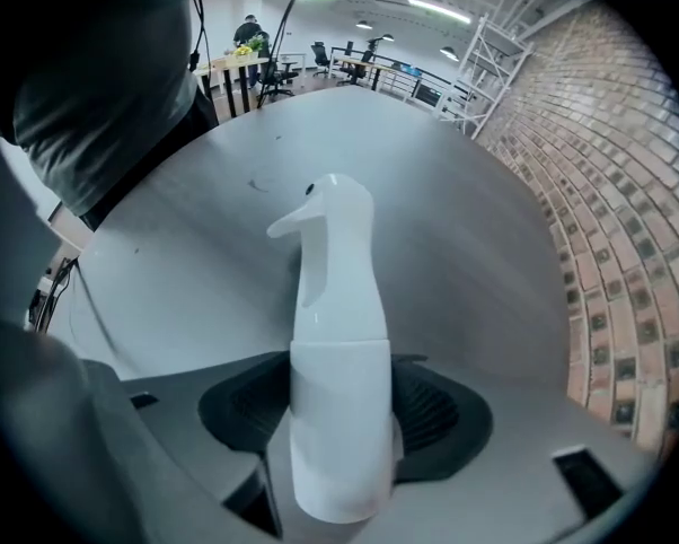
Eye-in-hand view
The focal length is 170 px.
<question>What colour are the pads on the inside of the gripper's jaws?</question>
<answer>Black</answer>
<question>What depth does the camera see the white spray bottle at <335, 324> at?</question>
<answer>around 8.1 centimetres</answer>
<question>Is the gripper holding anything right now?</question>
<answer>Yes, it has a white spray bottle between its jaws.</answer>
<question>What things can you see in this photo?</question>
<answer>I can see a gripper, a spray bottle, a table, a brick wall, a metal shelving rack, office chairs, desks, some yellow flowers and a couple of people.</answer>
<question>distance camera the surface at <350, 245></question>
<answer>around 9.7 centimetres</answer>
<question>Checking: how far is the surface at <265, 395> from my camera right now?</question>
<answer>around 6.3 centimetres</answer>
<question>What's the distance from my viewpoint to the surface at <417, 202>?</question>
<answer>around 21.0 centimetres</answer>
